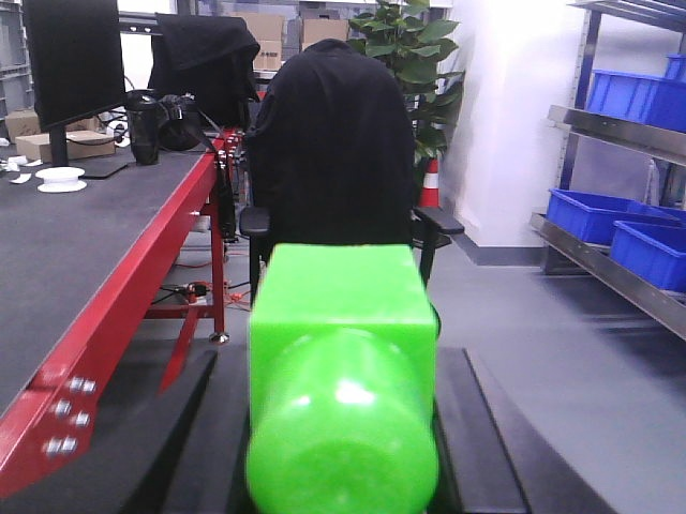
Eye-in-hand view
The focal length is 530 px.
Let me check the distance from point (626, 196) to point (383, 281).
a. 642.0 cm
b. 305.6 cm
b
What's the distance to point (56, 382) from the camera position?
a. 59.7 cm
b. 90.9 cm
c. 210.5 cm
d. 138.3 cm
a
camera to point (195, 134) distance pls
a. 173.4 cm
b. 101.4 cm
a
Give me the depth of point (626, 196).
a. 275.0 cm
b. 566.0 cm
a
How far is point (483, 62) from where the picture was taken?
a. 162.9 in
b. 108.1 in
b
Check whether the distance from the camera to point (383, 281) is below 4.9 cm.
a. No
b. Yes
a
